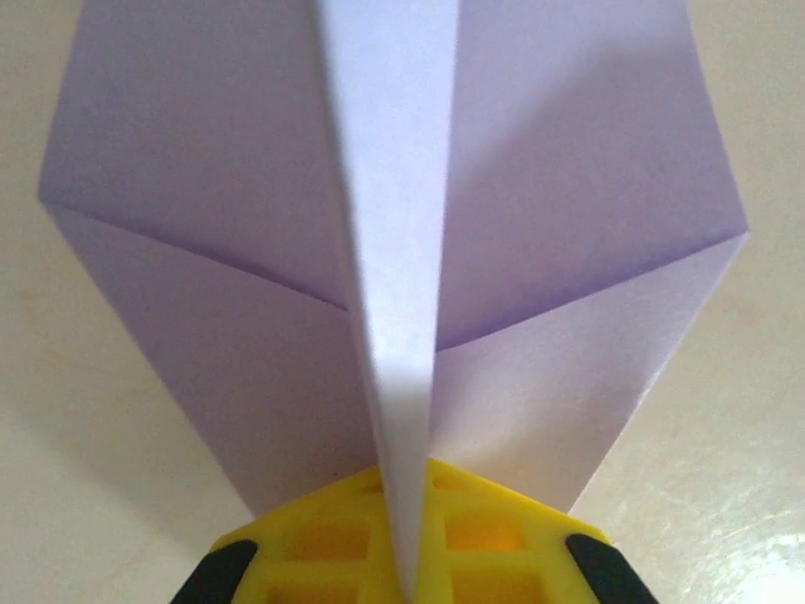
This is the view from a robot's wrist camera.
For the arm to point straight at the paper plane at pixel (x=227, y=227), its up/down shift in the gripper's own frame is 4.7 cm up.
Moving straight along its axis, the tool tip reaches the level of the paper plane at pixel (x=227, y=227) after 1.0 cm.
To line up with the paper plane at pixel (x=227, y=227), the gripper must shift left.
